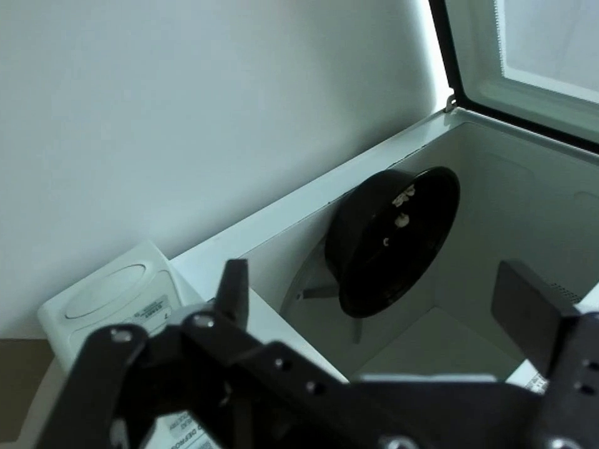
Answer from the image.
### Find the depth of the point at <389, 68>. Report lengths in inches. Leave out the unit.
19.8

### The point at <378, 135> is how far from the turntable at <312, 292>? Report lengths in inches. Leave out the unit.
8.0

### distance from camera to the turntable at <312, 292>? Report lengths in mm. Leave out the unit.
522

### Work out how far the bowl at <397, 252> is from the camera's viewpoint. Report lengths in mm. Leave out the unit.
551

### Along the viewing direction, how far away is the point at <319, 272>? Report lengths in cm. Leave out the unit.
51.3

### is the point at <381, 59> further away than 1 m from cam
No.

